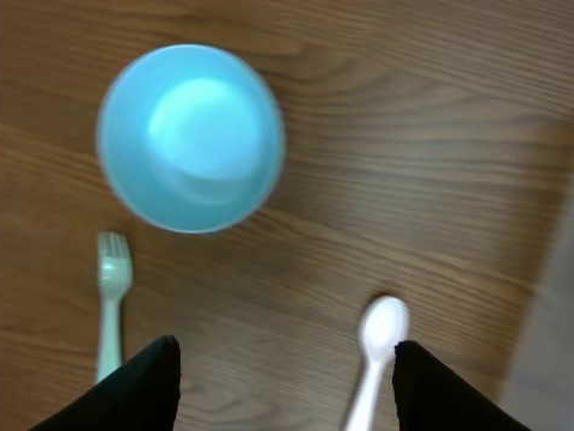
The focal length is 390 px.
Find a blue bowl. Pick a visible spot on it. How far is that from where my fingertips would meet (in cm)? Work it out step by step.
Where the fingertips would meet: at (287, 354), depth ≈ 9.5 cm
Blue bowl: at (189, 132), depth ≈ 29.5 cm
Forward = object depth - fingertip depth = 29.5 - 9.5 = 20.0 cm
Right of the fingertips ≈ -7.6 cm
Down from the fingertips ≈ -9.8 cm
Total distance = √(forward² + right² + down²) = √(20.0² + (-7.6)² + (-9.8)²) = 23.5 cm
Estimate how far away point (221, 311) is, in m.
0.315
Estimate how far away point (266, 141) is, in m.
0.289
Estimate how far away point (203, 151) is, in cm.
29.7
